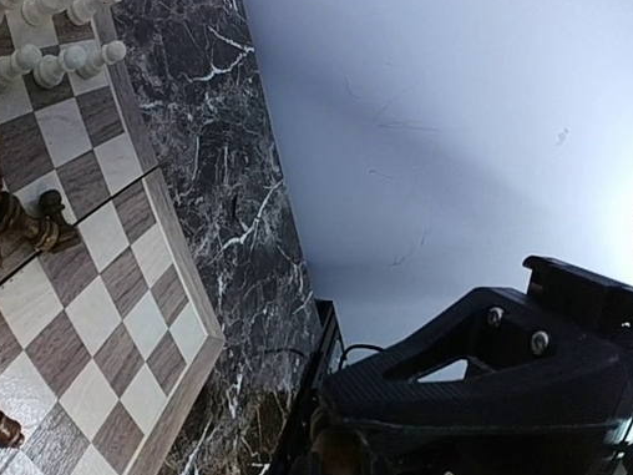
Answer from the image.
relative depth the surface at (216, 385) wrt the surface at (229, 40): -101 millimeters.
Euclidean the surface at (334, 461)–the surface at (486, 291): 85 millimeters.
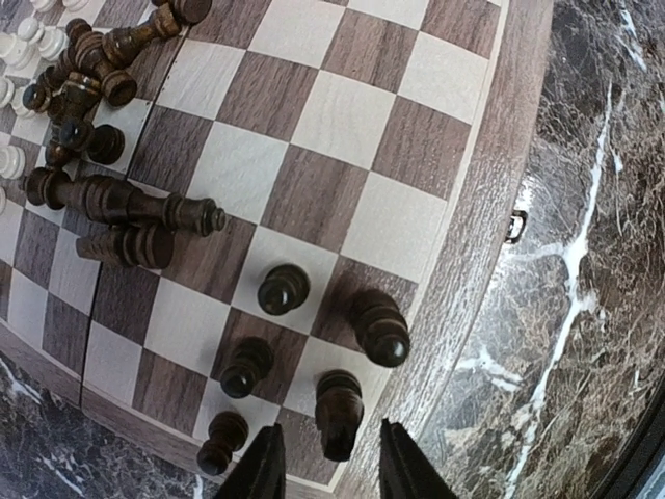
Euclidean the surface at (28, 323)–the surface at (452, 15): 235 millimeters.
